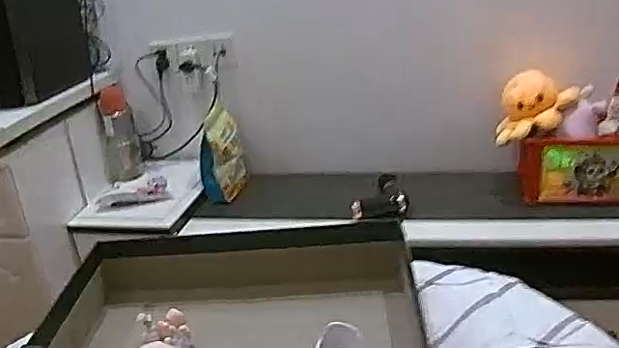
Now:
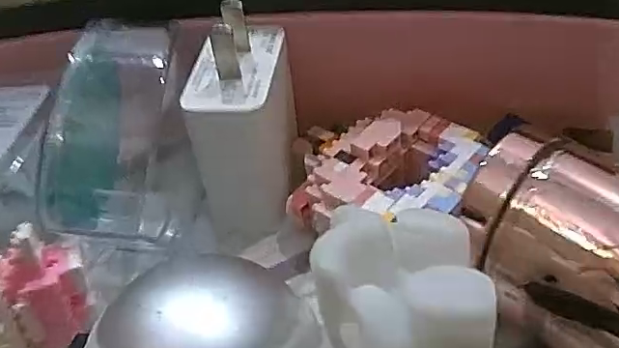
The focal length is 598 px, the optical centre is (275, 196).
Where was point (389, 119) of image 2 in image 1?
out of view
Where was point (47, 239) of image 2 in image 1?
out of view
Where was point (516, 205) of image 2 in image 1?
out of view
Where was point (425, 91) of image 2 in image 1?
out of view
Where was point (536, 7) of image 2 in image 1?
out of view
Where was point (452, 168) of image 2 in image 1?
out of view
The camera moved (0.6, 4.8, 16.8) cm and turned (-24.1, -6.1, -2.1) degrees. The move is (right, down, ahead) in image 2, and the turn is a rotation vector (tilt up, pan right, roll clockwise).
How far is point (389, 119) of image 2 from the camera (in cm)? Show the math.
Same point in image 1: out of view, so can't triangulate
Estimated depth ≈ 16.5 cm
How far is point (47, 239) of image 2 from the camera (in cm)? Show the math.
Same point in image 1: out of view, so can't triangulate
Estimated depth ≈ 14.5 cm
